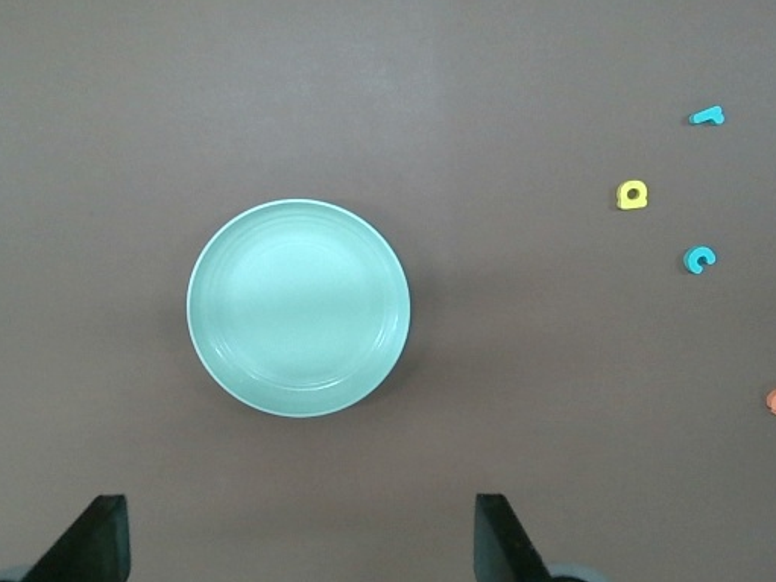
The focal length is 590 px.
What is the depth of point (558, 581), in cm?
10.8
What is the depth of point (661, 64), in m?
0.509
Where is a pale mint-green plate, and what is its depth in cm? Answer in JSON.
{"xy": [296, 294], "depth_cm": 53.8}
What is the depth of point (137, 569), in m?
0.594
